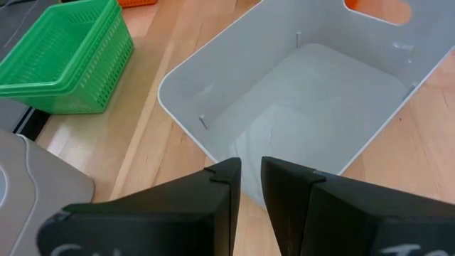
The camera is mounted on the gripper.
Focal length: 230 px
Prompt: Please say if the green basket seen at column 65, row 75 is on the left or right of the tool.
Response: left

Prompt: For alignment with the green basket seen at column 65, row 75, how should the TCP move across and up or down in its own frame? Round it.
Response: left 18 cm and up 3 cm

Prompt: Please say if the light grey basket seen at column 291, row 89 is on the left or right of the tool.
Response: right

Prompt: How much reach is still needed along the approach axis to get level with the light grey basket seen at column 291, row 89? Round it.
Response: 16 cm

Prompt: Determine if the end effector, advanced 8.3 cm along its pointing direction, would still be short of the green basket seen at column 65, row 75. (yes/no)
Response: yes

